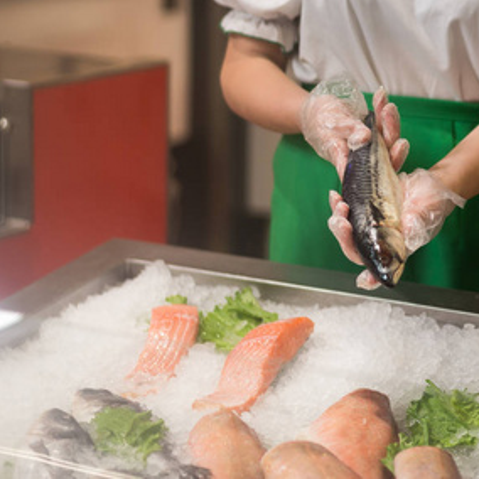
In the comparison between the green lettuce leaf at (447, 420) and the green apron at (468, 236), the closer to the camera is the green lettuce leaf.
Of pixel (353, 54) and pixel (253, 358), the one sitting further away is pixel (353, 54).
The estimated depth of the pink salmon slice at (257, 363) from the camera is 1.9 meters.
